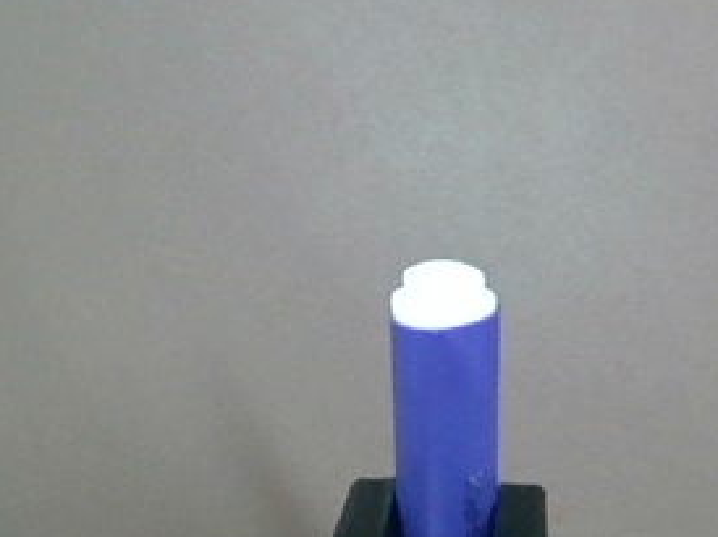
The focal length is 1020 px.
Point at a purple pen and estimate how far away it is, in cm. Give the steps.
Location: (444, 310)
Edge pixels: (402, 519), (491, 519)
Size in pixels = 491 - 402 = 89 px
Real size ~ 1.3 cm
Distance from the camera = focal length * real size / size in pixels = 1020 * 1.3 / 89 = 14.9 cm
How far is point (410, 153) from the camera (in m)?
0.368
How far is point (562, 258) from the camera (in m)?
0.369
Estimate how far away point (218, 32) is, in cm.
36.6
